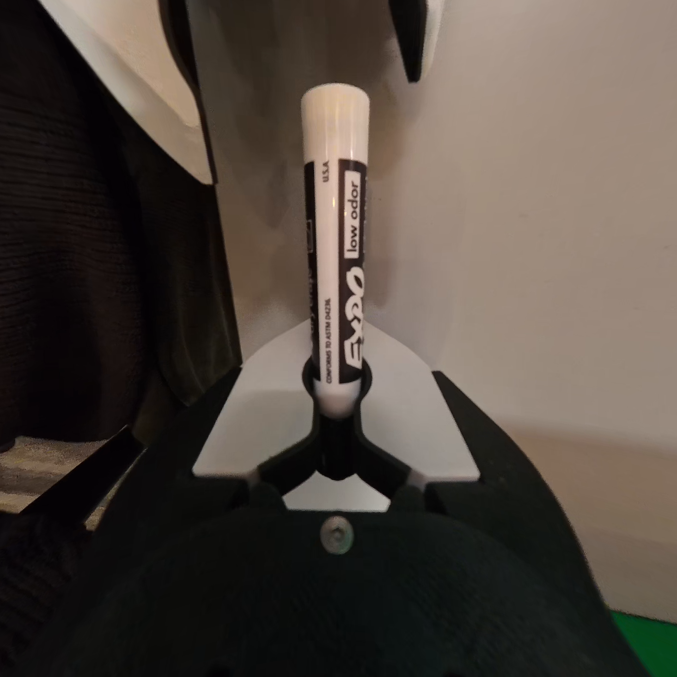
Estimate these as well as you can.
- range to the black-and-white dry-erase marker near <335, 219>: 7.9 centimetres
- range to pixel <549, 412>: 16.3 centimetres
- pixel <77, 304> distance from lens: 18.2 centimetres
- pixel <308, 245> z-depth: 8.6 centimetres
